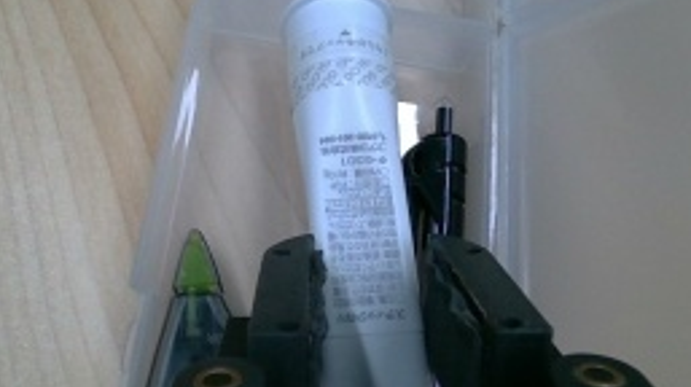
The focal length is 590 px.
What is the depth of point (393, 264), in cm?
10.1
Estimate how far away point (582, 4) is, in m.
0.17
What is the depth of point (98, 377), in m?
0.12
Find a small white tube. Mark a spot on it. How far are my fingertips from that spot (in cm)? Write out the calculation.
Where the fingertips would meet: pixel (367, 275), depth ≈ 11.2 cm
Small white tube: pixel (337, 20), depth ≈ 11.1 cm
Forward = object depth - fingertip depth = 11.1 - 11.2 = -0.1 cm
Right of the fingertips ≈ -0.6 cm
Down from the fingertips ≈ -4.9 cm
Total distance = √(forward² + right² + down²) = √((-0.1)² + (-0.6)² + (-4.9)²) = 4.9 cm
